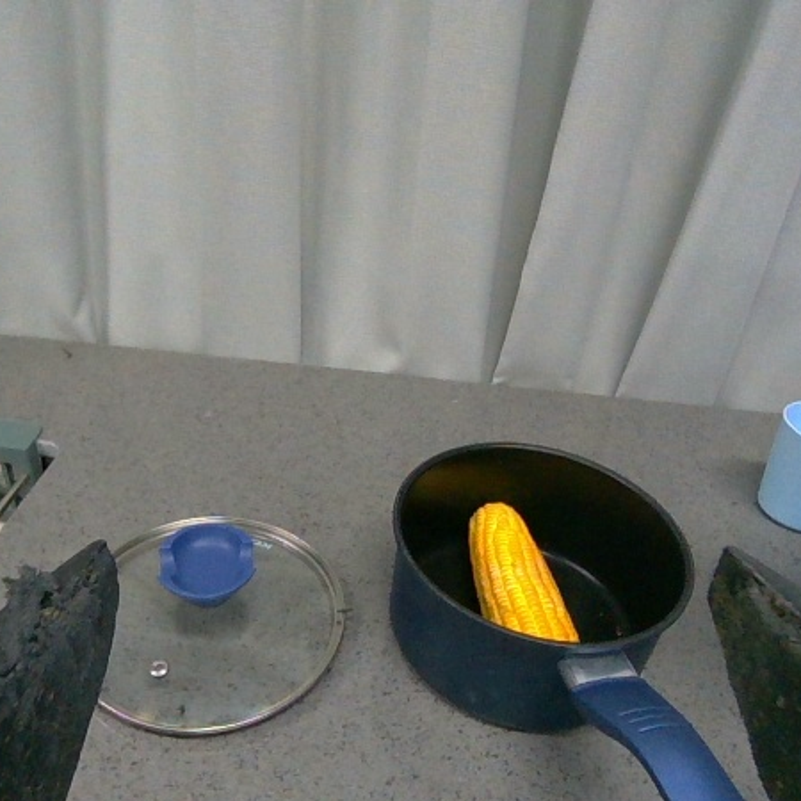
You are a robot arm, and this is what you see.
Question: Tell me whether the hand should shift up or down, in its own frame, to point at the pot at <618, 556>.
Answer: Down.

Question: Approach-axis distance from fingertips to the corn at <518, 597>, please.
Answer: 22.6 cm.

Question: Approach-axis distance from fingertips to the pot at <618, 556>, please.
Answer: 28.7 cm.

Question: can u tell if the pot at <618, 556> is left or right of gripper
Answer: Right.

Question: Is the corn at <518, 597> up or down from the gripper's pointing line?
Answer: Down.

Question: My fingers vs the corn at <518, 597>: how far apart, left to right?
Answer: 9.1 cm to the right.

